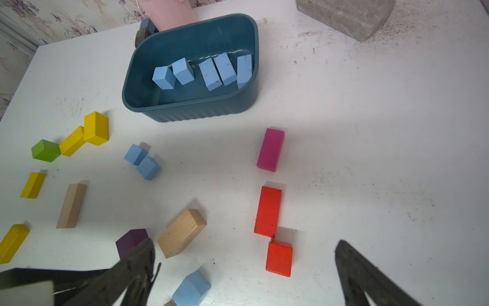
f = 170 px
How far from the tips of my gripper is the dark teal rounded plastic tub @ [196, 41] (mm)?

371

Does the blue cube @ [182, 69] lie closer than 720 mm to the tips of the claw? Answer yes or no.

Yes

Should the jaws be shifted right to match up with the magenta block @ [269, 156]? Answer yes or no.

Yes

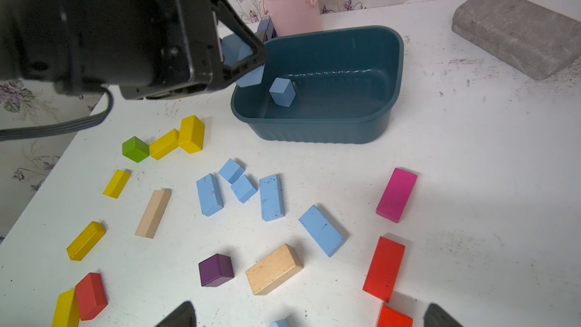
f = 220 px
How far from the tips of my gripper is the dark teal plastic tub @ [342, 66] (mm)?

379

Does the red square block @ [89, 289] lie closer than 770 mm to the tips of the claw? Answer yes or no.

Yes

